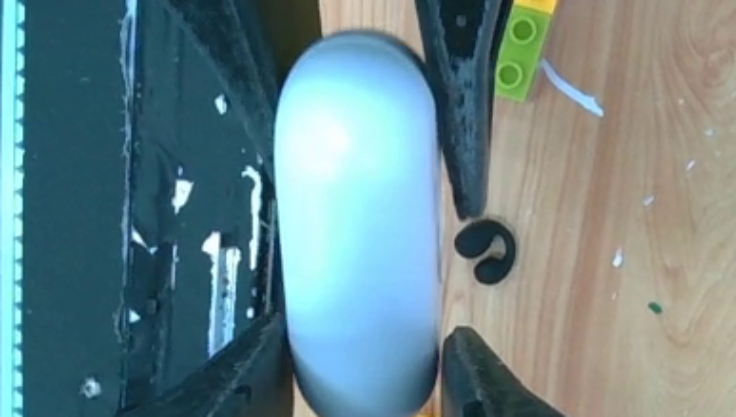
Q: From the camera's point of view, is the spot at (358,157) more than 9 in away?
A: no
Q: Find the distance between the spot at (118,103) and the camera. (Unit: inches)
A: approximately 14.5 in
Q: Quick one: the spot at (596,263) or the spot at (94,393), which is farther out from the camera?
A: the spot at (94,393)
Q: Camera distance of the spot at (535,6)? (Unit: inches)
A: approximately 11.3 in
